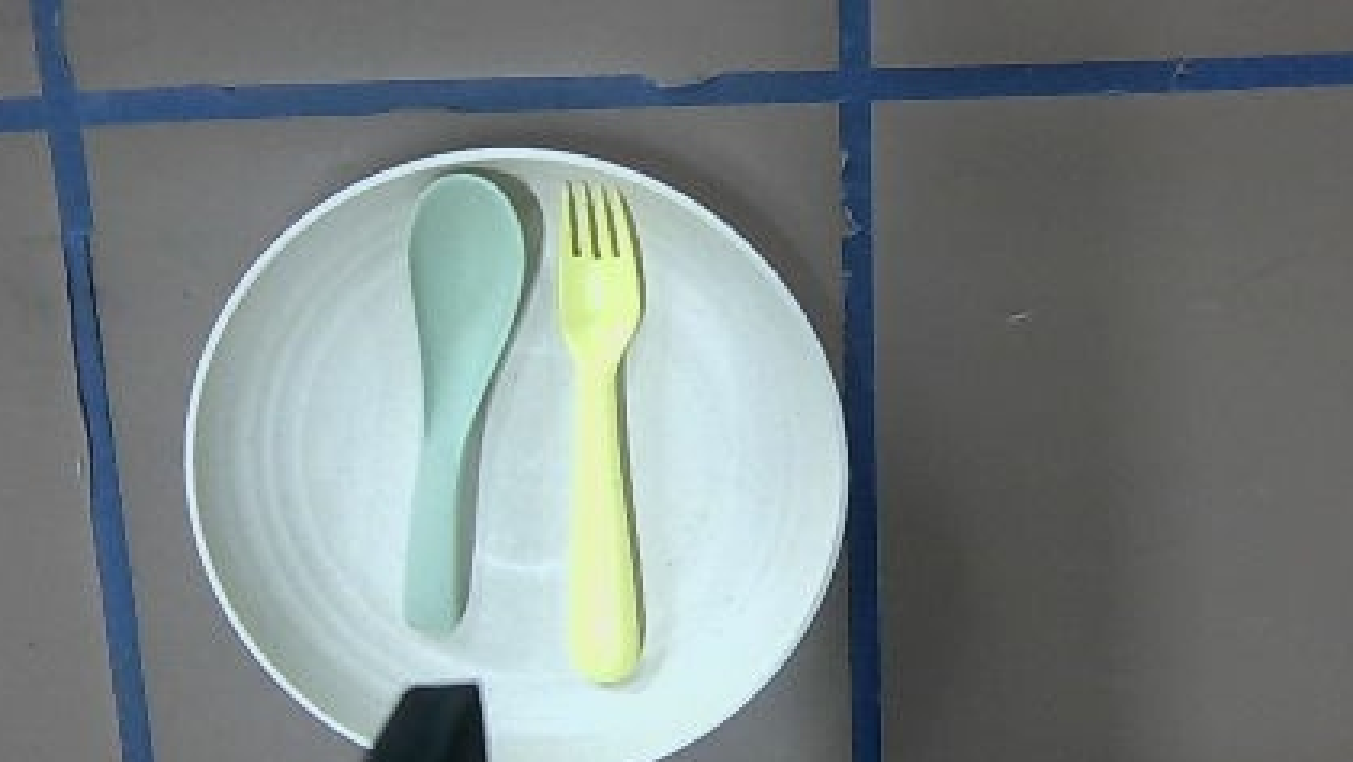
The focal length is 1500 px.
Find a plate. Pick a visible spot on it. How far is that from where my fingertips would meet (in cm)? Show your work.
Where the fingertips would meet: at (934, 720), depth ≈ 15.9 cm
Plate: at (721, 506), depth ≈ 48.1 cm
Forward = object depth - fingertip depth = 48.1 - 15.9 = 32.2 cm
Right of the fingertips ≈ -4.5 cm
Down from the fingertips ≈ 1.0 cm
Distance = √(forward² + right² + down²) = √(32.2² + (-4.5)² + 1.0²) = 32.5 cm
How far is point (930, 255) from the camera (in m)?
0.47
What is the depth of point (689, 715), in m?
0.48
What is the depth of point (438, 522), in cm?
46.6
